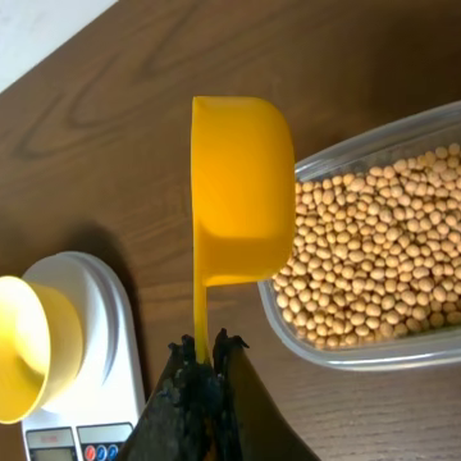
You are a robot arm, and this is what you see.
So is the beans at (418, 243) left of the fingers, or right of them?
right
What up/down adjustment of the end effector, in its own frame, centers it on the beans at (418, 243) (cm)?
2.9 cm down
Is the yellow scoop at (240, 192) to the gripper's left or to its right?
right
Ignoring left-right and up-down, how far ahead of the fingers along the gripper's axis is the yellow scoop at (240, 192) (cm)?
2.4 cm
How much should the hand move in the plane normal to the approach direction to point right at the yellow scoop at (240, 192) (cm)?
1.1 cm to the right; 3.7 cm up
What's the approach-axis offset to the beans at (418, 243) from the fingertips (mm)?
128 mm
